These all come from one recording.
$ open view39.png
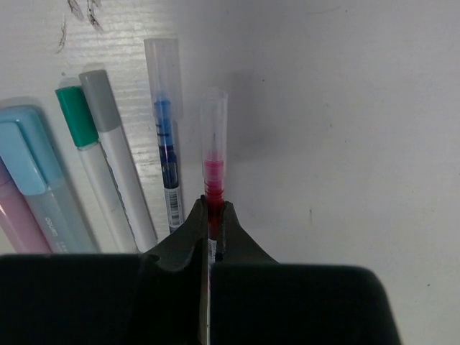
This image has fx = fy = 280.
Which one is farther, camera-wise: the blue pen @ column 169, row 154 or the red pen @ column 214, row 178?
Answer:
the blue pen
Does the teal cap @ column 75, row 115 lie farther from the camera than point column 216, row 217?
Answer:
yes
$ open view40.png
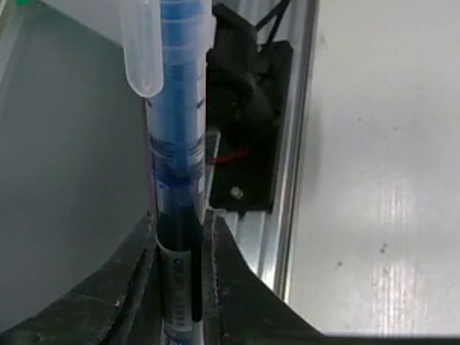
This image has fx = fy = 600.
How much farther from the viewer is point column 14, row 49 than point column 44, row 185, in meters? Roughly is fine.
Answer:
approximately 0.17 meters
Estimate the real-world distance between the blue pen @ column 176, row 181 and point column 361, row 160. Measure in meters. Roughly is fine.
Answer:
approximately 0.48 meters
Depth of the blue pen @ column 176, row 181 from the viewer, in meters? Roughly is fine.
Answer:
approximately 0.11 meters
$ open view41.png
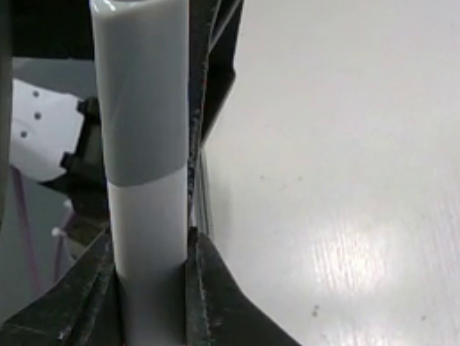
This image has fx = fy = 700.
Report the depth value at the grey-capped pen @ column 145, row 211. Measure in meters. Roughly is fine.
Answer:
approximately 0.11 meters
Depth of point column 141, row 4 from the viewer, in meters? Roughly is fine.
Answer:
approximately 0.08 meters
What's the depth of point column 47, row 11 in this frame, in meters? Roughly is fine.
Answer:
approximately 0.18 meters
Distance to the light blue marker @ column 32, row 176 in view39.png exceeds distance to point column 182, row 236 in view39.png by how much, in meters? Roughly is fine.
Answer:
approximately 0.06 meters
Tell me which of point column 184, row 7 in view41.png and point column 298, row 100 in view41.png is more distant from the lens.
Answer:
point column 298, row 100 in view41.png
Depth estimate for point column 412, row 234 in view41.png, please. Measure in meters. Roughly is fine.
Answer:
approximately 0.55 meters
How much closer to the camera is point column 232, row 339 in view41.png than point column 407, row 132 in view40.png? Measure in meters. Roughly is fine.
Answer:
0.47 meters
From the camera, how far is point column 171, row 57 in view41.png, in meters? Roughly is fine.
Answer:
approximately 0.09 meters
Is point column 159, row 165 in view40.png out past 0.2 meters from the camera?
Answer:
no
